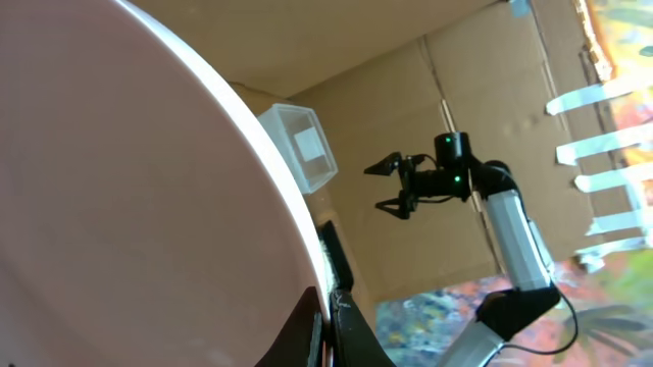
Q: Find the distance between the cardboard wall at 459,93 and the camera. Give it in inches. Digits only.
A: 41.1
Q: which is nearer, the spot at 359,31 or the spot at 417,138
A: spot at 359,31
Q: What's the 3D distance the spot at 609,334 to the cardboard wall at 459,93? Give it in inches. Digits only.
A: 36.3
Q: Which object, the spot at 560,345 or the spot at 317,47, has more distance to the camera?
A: spot at 560,345
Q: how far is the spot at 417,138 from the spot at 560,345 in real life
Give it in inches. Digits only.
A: 32.7
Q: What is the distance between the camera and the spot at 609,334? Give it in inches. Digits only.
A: 41.8
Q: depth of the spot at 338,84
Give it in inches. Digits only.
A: 44.0
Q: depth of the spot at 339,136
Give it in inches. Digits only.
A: 45.5
